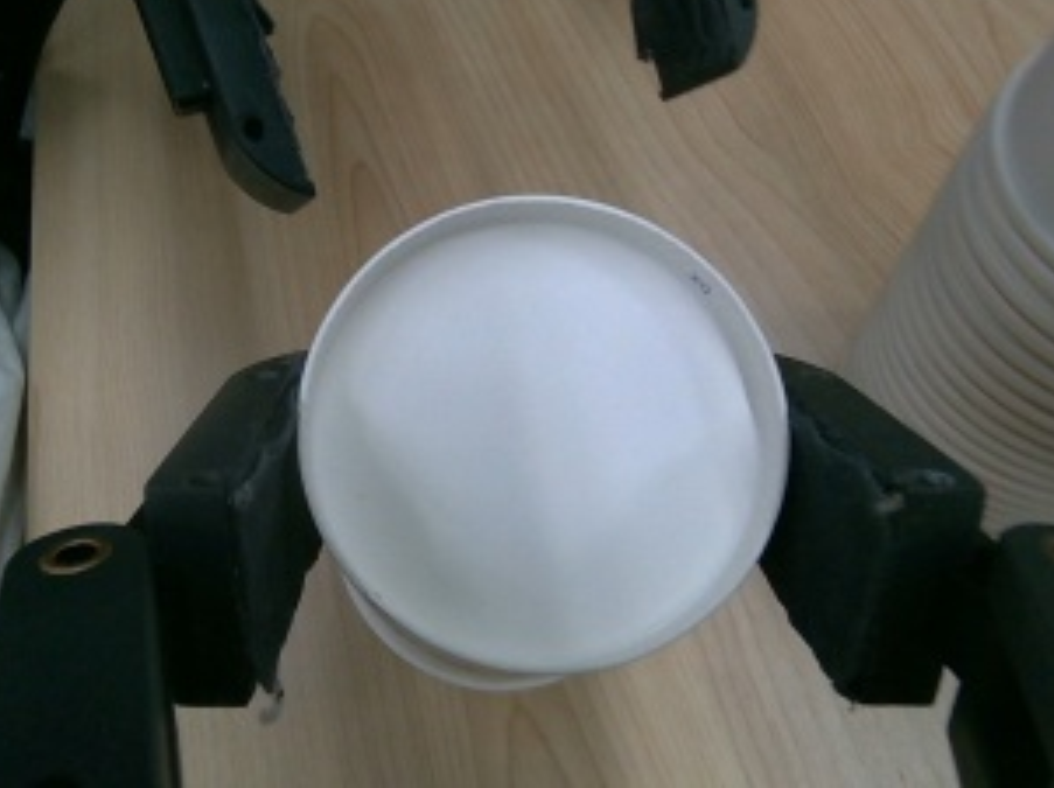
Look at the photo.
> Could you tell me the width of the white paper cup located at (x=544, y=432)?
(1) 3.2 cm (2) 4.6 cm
2
